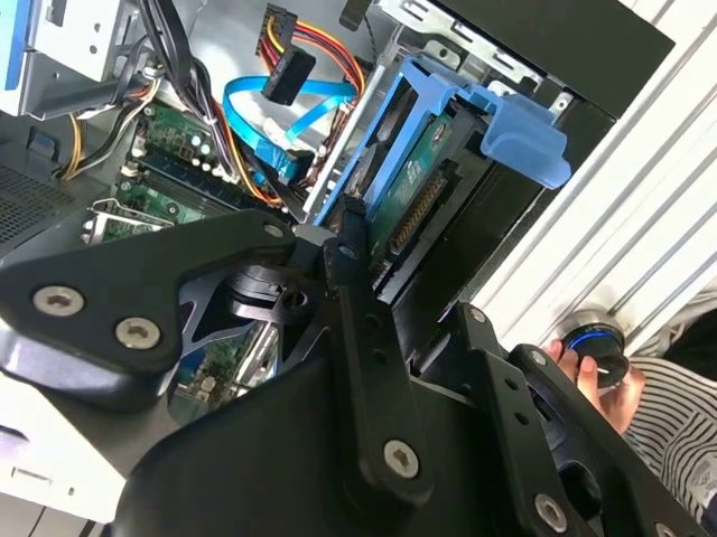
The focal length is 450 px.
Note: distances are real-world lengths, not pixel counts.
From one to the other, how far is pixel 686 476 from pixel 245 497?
2.818 feet

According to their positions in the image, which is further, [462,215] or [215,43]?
[215,43]

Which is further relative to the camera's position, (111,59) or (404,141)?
(111,59)

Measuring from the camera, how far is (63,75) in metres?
0.238

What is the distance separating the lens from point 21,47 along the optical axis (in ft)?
0.659

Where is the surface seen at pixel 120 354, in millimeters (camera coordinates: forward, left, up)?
(62, 33, -12)

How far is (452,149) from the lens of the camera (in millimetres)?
114

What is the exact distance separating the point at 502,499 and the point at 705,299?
791 millimetres

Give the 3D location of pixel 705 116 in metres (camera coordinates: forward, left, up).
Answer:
(0.362, -0.287, 0.123)

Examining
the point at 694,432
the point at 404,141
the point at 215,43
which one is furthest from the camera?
the point at 694,432

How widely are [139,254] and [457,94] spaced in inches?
3.72

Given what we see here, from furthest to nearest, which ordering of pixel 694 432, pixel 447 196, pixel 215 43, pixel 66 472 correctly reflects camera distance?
pixel 694 432 > pixel 215 43 > pixel 447 196 > pixel 66 472

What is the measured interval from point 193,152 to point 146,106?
0.049 metres

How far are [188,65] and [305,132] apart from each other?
0.382ft

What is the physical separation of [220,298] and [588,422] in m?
0.089

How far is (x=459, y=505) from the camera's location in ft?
0.223

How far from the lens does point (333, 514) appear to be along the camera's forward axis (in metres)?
0.059

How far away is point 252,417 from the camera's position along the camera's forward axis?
2.61 inches

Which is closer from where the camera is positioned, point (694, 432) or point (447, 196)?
point (447, 196)

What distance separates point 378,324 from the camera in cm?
9.0

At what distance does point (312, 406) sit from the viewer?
7.3cm

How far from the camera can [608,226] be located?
0.410 metres

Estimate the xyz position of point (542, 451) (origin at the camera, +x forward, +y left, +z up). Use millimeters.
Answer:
(78, -33, -33)
